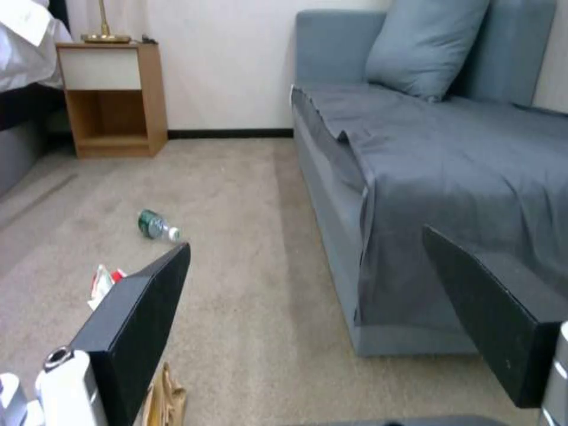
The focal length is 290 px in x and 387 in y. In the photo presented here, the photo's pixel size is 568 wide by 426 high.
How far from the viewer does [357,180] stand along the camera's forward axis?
1.612 ft

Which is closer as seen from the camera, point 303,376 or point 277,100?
point 303,376

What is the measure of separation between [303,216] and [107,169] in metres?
1.02

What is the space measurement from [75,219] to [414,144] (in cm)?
111.3

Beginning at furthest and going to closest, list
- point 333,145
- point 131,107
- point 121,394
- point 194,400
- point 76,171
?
point 131,107 → point 76,171 → point 333,145 → point 194,400 → point 121,394

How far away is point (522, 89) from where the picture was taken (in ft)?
3.31

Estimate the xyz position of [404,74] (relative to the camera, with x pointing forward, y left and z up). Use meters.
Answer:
(1.182, -0.492, 0.415)

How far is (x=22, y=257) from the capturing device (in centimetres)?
85.1

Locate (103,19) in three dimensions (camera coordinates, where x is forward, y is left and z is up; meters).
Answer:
(1.484, 0.930, 0.735)

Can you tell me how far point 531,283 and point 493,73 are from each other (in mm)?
1226

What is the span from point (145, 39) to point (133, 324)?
1914mm

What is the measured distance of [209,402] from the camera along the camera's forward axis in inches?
20.25

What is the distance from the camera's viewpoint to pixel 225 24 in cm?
171.8

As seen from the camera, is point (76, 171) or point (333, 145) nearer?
point (333, 145)

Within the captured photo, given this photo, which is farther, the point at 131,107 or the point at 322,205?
the point at 131,107

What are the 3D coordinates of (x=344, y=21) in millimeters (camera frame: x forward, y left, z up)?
(1607, -334, 785)

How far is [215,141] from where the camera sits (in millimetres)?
1863

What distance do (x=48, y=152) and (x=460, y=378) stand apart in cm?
203.8

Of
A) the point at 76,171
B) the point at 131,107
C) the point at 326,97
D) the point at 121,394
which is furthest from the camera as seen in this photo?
the point at 131,107

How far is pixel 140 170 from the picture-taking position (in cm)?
144.3

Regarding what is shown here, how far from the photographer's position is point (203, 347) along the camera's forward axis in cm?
60.8

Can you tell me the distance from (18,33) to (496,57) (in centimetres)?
179.9

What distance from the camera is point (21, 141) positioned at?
1.32 m
